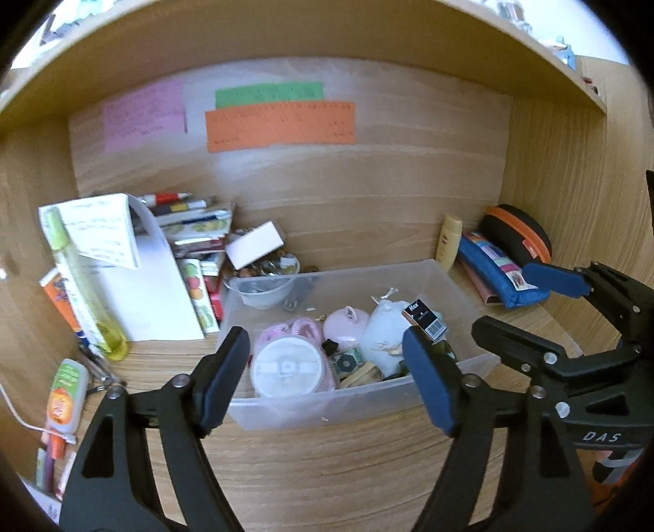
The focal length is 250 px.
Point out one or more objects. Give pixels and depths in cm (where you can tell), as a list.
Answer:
- white round tin [286, 368]: 19.1 cm
- white pouch [384, 332]: 24.2 cm
- white box [256, 243]: 30.2 cm
- clear plastic bin [327, 403]

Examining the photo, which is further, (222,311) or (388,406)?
(222,311)

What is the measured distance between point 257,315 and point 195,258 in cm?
10.9

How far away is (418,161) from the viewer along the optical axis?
356mm

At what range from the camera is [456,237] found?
379 millimetres

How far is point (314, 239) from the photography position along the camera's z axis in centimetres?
39.3

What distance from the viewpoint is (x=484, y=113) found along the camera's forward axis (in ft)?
1.049

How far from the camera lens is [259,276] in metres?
0.312

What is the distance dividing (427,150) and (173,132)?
0.380m

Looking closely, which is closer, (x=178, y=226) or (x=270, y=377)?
(x=270, y=377)

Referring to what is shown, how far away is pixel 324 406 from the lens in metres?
0.174

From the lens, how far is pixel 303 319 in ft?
0.874

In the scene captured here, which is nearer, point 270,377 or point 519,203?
point 270,377

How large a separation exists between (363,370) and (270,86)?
35.0cm

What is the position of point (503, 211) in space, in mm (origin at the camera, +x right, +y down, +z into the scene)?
(307, -93, 353)

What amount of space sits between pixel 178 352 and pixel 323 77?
1.337 feet

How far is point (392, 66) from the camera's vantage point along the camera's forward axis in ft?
0.881

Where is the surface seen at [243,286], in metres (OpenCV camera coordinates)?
(-0.101, 0.026, 0.288)
